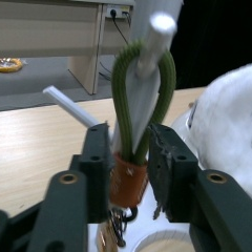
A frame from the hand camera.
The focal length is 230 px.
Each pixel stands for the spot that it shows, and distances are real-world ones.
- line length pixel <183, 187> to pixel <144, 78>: 4.2 centimetres.
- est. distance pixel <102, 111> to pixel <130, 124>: 33.0 centimetres.
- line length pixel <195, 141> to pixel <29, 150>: 22.0 centimetres.
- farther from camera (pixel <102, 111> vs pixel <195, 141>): Pixel <102, 111>.
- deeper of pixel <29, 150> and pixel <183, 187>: Pixel <29, 150>.
